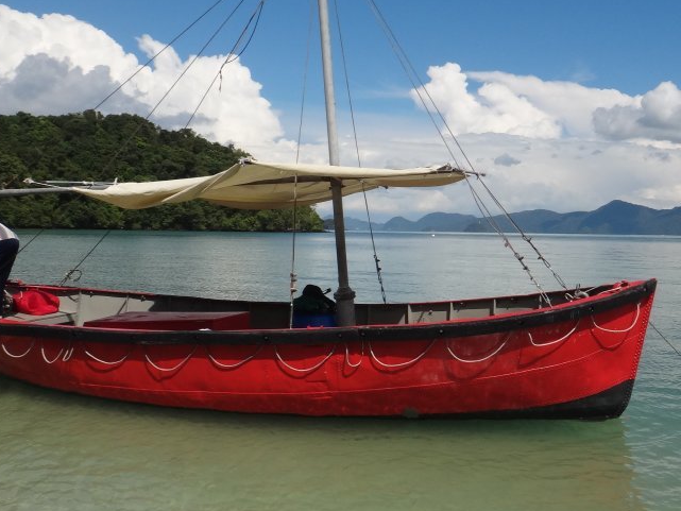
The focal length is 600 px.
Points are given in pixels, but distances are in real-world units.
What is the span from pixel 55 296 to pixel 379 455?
8262 mm

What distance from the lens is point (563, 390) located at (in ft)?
26.0

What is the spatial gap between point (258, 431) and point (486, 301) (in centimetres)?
468

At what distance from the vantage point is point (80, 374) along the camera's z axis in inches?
385

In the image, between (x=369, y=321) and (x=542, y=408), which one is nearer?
(x=542, y=408)

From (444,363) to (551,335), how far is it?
1.45 m

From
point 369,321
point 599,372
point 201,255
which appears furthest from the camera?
point 201,255

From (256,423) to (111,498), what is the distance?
2476 mm

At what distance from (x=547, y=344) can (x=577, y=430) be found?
5.52 feet

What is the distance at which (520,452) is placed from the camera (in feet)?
25.5

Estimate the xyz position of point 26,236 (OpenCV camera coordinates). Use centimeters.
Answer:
(-3568, -232, 7390)

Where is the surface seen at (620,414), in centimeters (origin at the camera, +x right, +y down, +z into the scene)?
(428, 243, 889)

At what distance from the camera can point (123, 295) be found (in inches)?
538

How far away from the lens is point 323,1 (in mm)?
9998

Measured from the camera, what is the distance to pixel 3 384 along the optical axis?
1149cm

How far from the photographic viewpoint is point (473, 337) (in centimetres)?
771

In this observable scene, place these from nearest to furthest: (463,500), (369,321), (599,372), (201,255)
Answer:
(463,500) → (599,372) → (369,321) → (201,255)

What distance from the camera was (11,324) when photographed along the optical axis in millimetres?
10164

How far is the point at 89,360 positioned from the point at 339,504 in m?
4.85

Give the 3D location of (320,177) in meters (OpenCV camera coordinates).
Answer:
(-0.28, -1.17, 9.14)

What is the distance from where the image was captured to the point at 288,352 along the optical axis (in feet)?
27.3

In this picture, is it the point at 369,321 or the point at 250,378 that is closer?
the point at 250,378

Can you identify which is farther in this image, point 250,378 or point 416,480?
point 250,378
